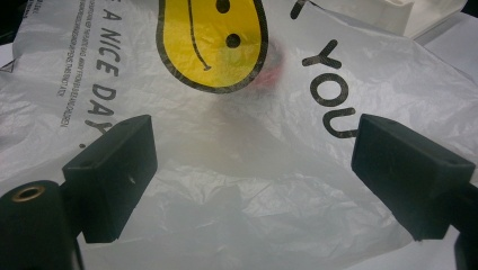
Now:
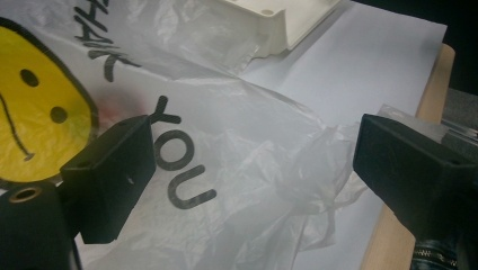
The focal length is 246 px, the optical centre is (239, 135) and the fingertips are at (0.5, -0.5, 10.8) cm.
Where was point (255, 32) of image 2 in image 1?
[376, 19]
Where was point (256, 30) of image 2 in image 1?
[377, 18]
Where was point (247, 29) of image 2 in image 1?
[369, 15]
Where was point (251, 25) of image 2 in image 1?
[375, 12]
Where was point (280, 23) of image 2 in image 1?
[405, 13]
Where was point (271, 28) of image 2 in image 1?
[393, 17]
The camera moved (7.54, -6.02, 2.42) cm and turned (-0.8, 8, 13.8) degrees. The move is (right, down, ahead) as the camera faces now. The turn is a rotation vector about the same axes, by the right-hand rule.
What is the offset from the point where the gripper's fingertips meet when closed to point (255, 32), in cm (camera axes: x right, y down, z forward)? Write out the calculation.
Same point in image 1: (376, 19)
Lens distortion: small
Corrected for the turn = (376, 19) rotated by (0.8, -8, -13.8) degrees = (306, -3)
Parallax in x = 306 - 255 = 51 px
Pixels from centre = 306 - 239 = 67 px
Depth = (focal length * move right - pixels from centre * move ahead) / parallax = (246 * 7.54 - 67 * 2.42) / 51 = (1854.84 - 162.14) / 51 = 1692.7 / 51 = 33.2 cm
Right of the camera = (x - centre x) * depth / focal length = (255 - 239) * 33.2 / 246 = 2.2 cm
Down from the camera = (y - centre y) * depth / focal length = (32 - 135) * 33.2 / 246 = -13.9 cm
From the fingertips = (right, down, depth) - fingertips = (2.2, -13.9, 33.2) - (0.5, -0.5, 10.8) = (1.7, -13.4, 22.4) cm
Between the fingers? no
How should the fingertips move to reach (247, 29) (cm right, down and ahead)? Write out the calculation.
Same point in image 1: (369, 15)
Lens distortion: small
Corrected for the turn = (369, 15) rotated by (0.8, -8, -13.8) degrees = (298, -5)
Parallax in x = 298 - 247 = 51 px
Pixels from centre = 298 - 239 = 59 px
Depth = (focal length * move right - pixels from centre * move ahead) / parallax = (246 * 7.54 - 59 * 2.42) / 51 = (1854.84 - 142.78) / 51 = 1712.06 / 51 = 33.6 cm
Right of the camera = (x - centre x) * depth / focal length = (247 - 239) * 33.6 / 246 = 1.1 cm
Down from the camera = (y - centre y) * depth / focal length = (29 - 135) * 33.6 / 246 = -14.5 cm
From the fingertips = (right, down, depth) - fingertips = (1.1, -14.5, 33.6) - (0.5, -0.5, 10.8) = (0.6, -14.0, 22.8) cm
Between the fingers? no
